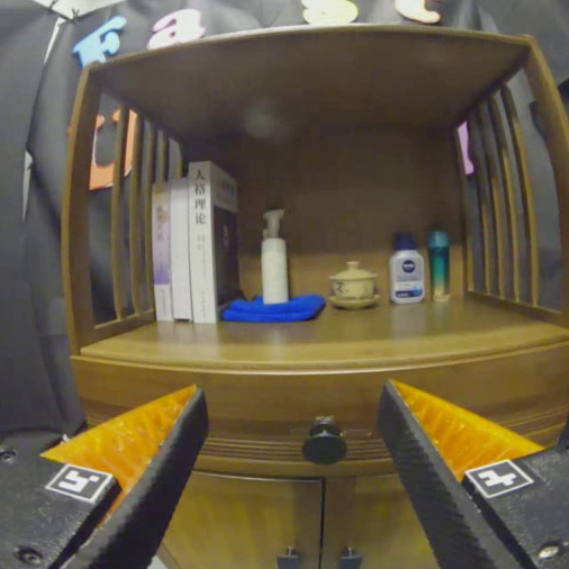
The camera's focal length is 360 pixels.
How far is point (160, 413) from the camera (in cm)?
11.4
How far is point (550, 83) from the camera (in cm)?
27.9
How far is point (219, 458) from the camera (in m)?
0.296
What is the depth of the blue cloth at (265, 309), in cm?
53.3
